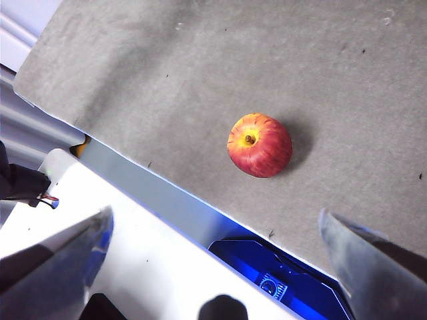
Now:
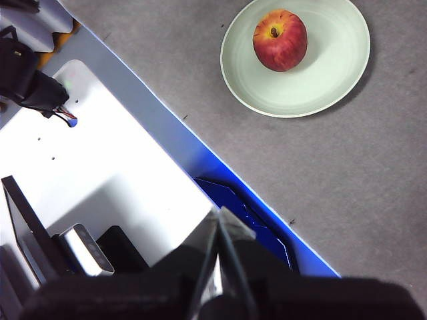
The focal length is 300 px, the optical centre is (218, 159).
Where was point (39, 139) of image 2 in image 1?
[28, 229]
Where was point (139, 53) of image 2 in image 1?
[103, 124]
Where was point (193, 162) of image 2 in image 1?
[214, 226]
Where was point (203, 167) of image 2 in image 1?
[226, 228]
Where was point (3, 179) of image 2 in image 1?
out of view
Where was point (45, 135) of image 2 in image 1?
[33, 224]
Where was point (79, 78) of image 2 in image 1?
[58, 163]
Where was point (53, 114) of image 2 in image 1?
[39, 201]
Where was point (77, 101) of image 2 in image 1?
[57, 184]
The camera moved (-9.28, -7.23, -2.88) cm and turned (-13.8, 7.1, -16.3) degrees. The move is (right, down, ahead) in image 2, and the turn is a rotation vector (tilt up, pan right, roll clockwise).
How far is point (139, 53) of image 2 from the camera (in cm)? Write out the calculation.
Match in image 1: (103, 124)
Lens distortion: small
Corrected for the turn = (103, 124) rotated by (13.8, -7.1, 16.3) degrees = (75, 2)
Disparity in x = 75 - 139 = -64 px
Pixels from centre = 75 - 218 = -143 px
Depth = (focal length * move right - pixels from centre * move ahead) / disparity = (300 * (-9.28) - (-143) * (-2.88)) / (-64) = (-2784 - 411.84) / (-64) = -3195.84 / (-64) = 49.9 cm
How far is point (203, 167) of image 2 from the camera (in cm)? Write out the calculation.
Match in image 1: (226, 228)
Lens distortion: small
Corrected for the turn = (226, 228) rotated by (13.8, -7.1, 16.3) degrees = (180, 150)
Disparity in x = 180 - 203 = -23 px
Pixels from centre = 180 - 218 = -38 px
Depth = (focal length * move right - pixels from centre * move ahead) / disparity = (300 * (-9.28) - (-38) * (-2.88)) / (-23) = (-2784 - 109.44) / (-23) = -2893.44 / (-23) = 125.8 cm
